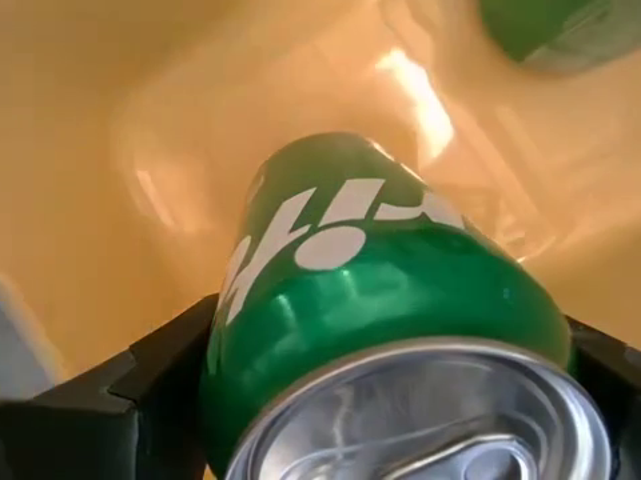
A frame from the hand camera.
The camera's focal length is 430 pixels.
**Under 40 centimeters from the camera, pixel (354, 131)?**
yes

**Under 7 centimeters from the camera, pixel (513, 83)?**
no

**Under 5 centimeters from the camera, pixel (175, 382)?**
no

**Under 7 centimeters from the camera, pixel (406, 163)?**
no

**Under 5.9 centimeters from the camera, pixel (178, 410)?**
no

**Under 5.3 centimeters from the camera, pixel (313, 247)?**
no

